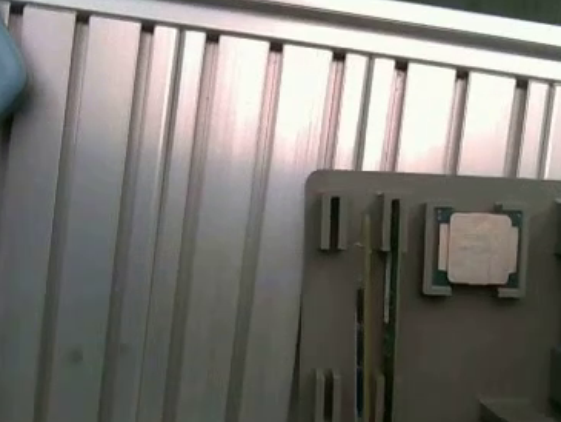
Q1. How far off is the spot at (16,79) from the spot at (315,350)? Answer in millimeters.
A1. Estimated: 233 millimeters.

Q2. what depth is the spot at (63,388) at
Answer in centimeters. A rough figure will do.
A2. It's 38 centimeters away.

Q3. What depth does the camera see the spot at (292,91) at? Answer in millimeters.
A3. I'd estimate 391 millimeters.

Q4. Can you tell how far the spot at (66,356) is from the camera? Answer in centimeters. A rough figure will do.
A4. The spot at (66,356) sits about 38 centimeters away.

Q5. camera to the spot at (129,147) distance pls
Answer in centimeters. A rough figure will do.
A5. The depth is 39 centimeters.

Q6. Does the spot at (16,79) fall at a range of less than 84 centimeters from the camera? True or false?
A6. true

